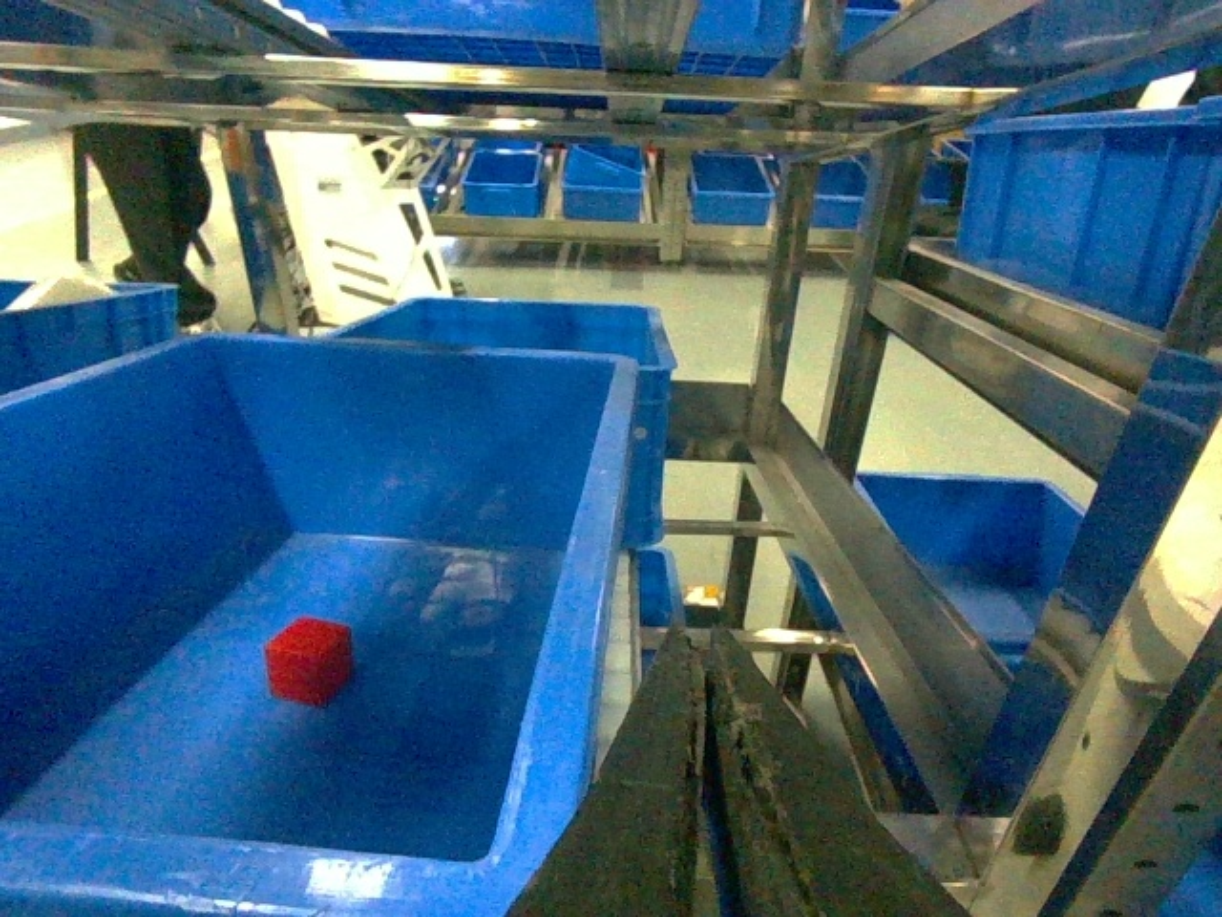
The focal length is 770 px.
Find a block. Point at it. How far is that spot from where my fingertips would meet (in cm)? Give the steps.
Where the fingertips would meet: at (693, 648), depth ≈ 10.1 cm
Block: at (308, 660), depth ≈ 44.1 cm
Forward = object depth - fingertip depth = 44.1 - 10.1 = 34.0 cm
Right of the fingertips ≈ -19.2 cm
Down from the fingertips ≈ 8.4 cm
Straight-line distance = sqrt(forward^2 + right^2 + down^2) = sqrt(34.0^2 + (-19.2)^2 + 8.4^2) = 39.9 cm
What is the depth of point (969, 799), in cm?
40.4
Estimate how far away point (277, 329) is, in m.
0.994
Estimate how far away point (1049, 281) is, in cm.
79.8
